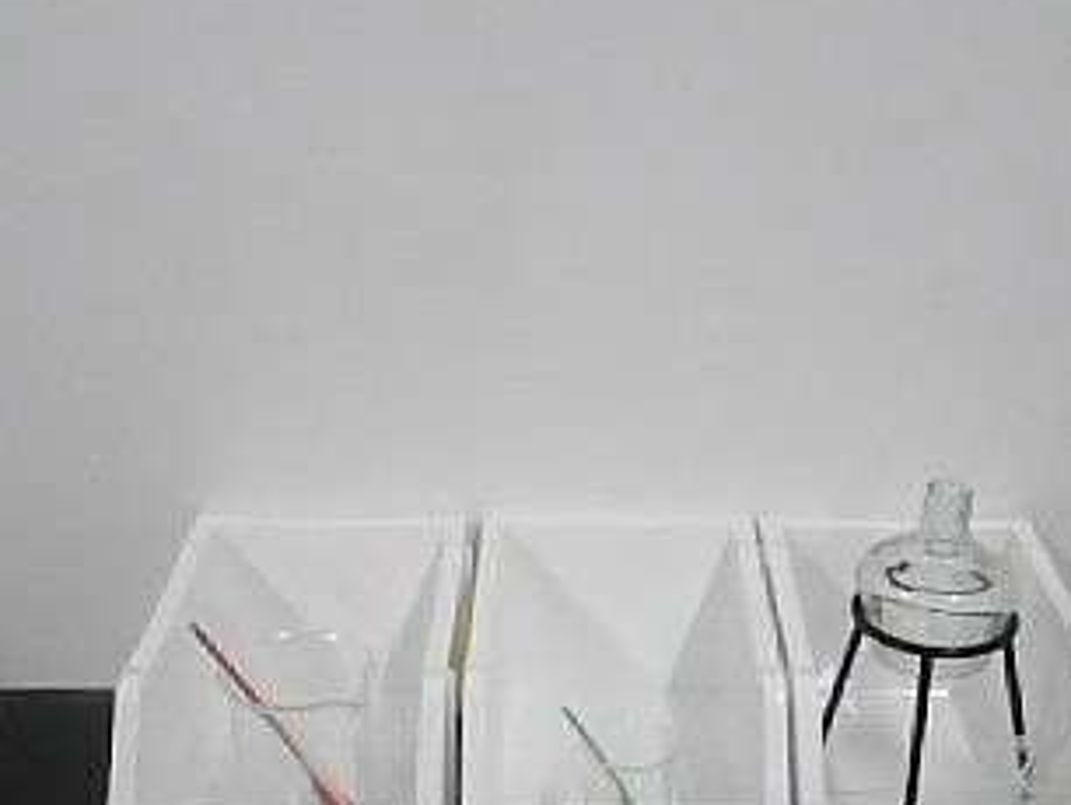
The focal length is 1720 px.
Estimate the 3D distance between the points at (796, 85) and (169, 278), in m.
0.34
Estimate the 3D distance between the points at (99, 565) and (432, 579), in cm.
19.3
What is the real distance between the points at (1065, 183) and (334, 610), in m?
0.47
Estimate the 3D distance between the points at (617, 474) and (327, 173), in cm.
23.0
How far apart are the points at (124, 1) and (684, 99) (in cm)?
28.8
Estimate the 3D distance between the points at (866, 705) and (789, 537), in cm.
10.9
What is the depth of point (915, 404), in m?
0.95
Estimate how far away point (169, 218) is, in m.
0.91
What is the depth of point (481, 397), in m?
0.96
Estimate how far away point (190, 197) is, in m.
0.90
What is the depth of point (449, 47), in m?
0.88
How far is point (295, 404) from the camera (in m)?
0.95
